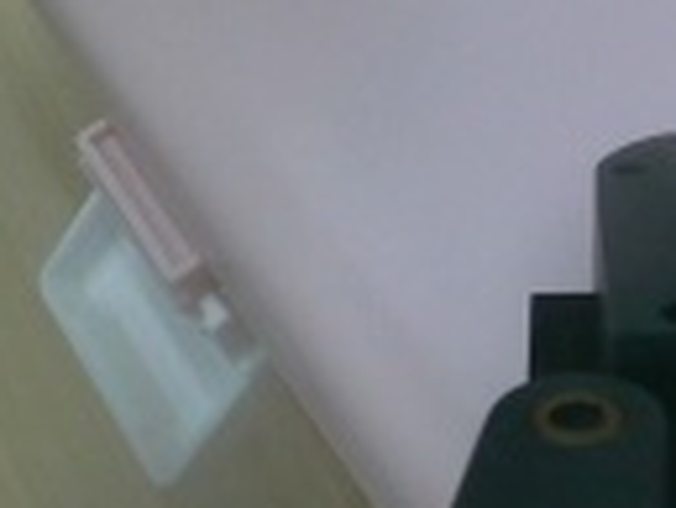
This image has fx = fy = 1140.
How far is the surface at <13, 280> away from the surface at <558, 463>?
Options: 29cm | 93cm | 169cm | 52cm
29cm
Depth to the surface at <558, 463>, please.
Options: 6cm | 9cm
6cm
The surface at <55, 327> nearer to the lens than the surface at <353, 405>?
Options: Yes | No
No
How far does the surface at <406, 327> lie from the point of view of this shot?
Options: 10cm | 7cm
10cm
Looking at this photo, would you say the surface at <13, 280> is nearer to the camera than the surface at <332, 212>?
Options: No | Yes
No
From the camera, how far is the surface at <662, 170>?
Options: 13cm | 9cm
9cm
dist the surface at <662, 170> to the surface at <353, 405>?
Options: 3cm | 2cm
3cm
